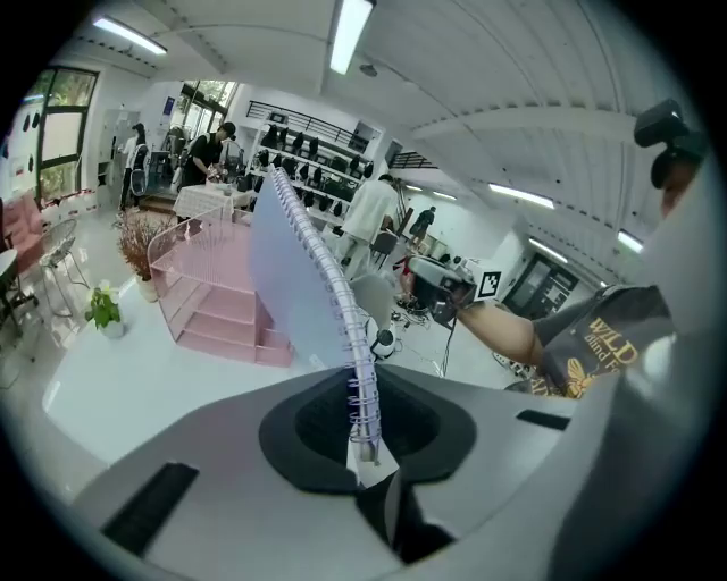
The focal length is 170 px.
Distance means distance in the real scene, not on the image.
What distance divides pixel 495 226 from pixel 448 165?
216.5 cm

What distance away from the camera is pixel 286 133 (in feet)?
6.326

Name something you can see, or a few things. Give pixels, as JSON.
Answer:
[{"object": "organizer", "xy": [210, 305]}, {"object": "notebook", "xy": [300, 274]}]

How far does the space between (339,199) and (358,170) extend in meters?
0.612

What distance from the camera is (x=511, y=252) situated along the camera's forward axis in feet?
13.350

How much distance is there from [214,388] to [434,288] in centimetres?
52.1

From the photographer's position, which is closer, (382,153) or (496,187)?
(496,187)

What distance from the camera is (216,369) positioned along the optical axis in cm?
31.2

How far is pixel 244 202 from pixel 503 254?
19.745 feet

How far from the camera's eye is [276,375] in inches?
14.89

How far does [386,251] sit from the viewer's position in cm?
321.9

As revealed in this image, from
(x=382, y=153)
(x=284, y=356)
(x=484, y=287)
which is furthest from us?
(x=382, y=153)

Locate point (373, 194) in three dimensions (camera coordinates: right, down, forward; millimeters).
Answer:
(126, -903, 1587)

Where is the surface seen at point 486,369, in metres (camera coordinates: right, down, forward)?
(2.024, 1.360, 2.213)

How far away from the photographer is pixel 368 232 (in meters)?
1.754

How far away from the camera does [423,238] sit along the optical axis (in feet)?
17.945

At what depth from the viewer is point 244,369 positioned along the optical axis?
1.148ft

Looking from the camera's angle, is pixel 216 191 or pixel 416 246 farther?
pixel 416 246
